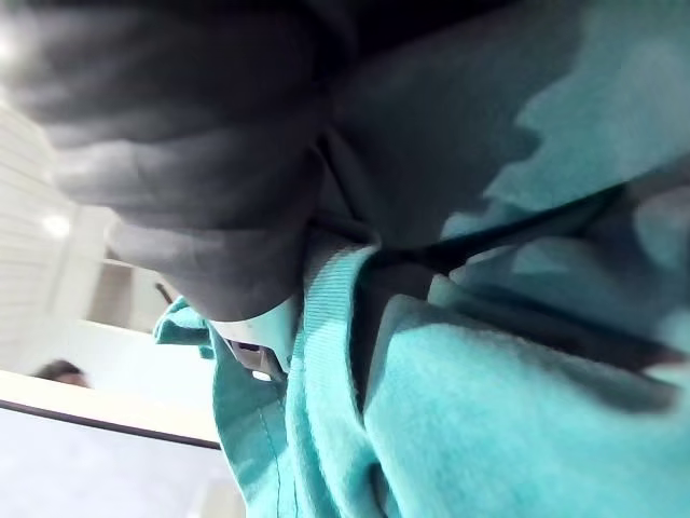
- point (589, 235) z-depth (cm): 6.5
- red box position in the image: Not visible.
